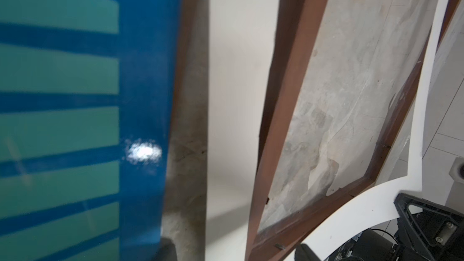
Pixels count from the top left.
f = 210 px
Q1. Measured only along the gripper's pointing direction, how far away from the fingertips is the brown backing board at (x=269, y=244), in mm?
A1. 49 mm.

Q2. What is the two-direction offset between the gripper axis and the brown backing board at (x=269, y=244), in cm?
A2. 2.8 cm to the right, 5.8 cm down.

